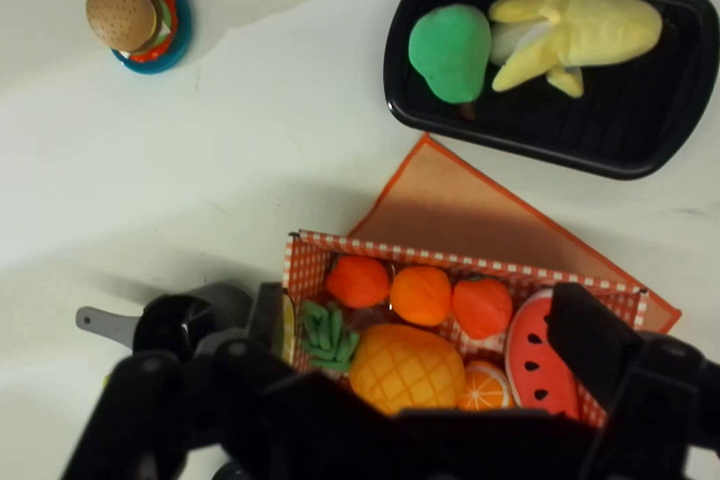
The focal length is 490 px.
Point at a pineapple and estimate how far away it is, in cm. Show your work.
Position in the image: (406, 368)
Endpoints: (349, 369), (464, 369)
Span in pixels = 464 - 349 = 115 px
Real span: about 9.6 cm
Distance from the camera = focal length * real span / span in pixels = 490 * 9.6 / 115 = 40.9 cm
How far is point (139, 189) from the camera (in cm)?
53.7
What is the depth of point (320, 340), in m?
0.416
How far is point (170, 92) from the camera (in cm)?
51.6
